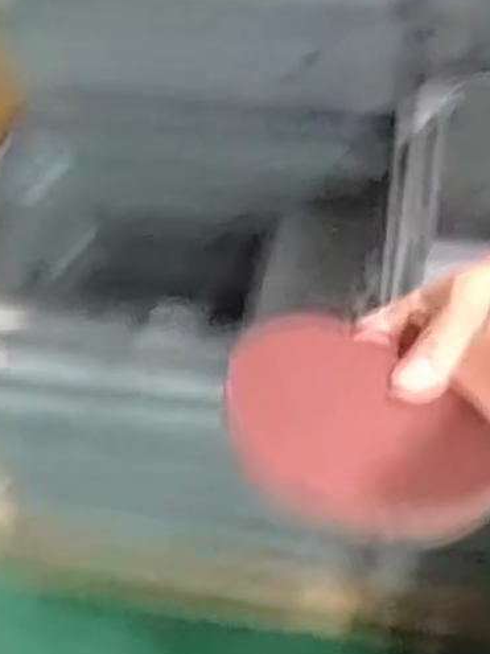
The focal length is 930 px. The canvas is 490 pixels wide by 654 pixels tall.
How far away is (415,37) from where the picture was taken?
81.9cm

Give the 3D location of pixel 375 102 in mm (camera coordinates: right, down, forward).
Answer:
(139, -238, 970)

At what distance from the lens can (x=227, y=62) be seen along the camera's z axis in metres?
0.95

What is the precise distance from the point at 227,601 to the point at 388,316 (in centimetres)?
80.4

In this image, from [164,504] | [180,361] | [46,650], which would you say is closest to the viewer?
[180,361]

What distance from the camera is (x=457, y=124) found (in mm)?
813

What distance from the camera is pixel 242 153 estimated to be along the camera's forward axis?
1.03 meters

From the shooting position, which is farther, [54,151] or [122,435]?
[54,151]

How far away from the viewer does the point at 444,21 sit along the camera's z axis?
805 millimetres

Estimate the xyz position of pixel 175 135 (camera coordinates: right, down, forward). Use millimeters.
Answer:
(-75, -211, 1020)

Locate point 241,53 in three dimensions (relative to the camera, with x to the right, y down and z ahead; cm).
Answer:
(-0.3, -27.8, 93.8)

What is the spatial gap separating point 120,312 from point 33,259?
0.709 ft

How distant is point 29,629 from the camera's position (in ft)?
4.78

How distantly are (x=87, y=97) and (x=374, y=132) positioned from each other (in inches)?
12.41

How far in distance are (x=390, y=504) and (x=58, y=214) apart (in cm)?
84.4

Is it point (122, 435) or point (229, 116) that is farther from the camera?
point (229, 116)

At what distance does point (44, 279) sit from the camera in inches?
46.16

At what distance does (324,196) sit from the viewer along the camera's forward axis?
3.342 ft

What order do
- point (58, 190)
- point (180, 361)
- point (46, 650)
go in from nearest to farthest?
point (180, 361) → point (58, 190) → point (46, 650)

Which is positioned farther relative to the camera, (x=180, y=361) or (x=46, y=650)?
(x=46, y=650)

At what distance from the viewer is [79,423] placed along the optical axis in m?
0.88

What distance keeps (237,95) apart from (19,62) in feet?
0.74

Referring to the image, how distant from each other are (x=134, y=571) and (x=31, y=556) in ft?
0.47
